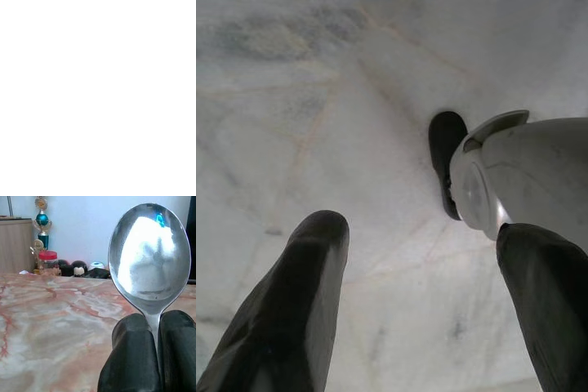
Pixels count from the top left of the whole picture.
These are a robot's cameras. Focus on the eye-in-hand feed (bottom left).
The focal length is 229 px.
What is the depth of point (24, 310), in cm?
53.6
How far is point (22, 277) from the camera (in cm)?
81.0
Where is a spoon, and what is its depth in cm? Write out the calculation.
Location: (149, 255)
Endpoints: (108, 254), (184, 288)
Size in the image = √((184 - 108)² + (288 - 254)²) = 83 px
True size ≈ 4.0 cm
Depth = focal length × true size / size in the image = 229 × 4.0 / 83 = 11.0 cm
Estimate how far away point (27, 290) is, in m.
0.67
